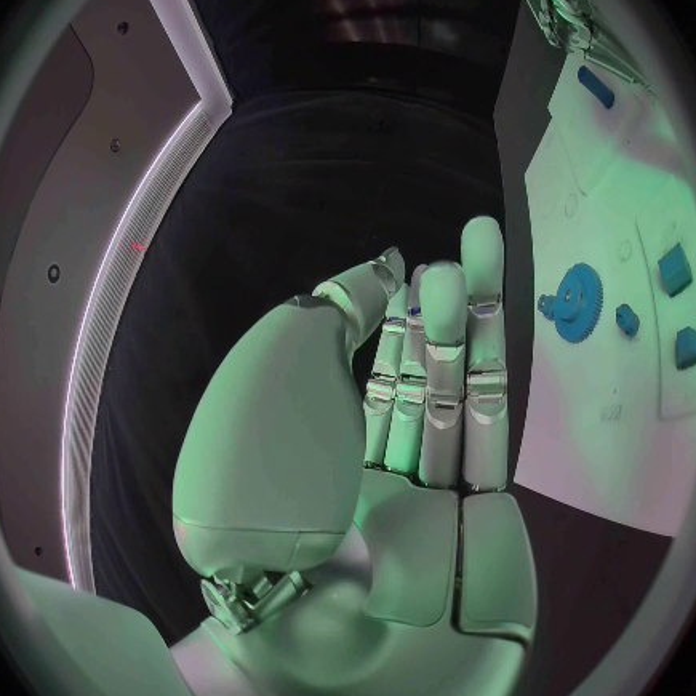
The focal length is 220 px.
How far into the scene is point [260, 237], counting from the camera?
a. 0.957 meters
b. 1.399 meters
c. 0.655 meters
c.
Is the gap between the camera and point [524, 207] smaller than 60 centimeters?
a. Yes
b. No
a.
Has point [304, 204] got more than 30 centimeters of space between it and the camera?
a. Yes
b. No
a.
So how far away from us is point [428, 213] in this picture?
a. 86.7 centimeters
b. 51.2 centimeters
b.
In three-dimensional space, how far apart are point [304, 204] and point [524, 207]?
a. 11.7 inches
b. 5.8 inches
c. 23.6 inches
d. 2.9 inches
c.
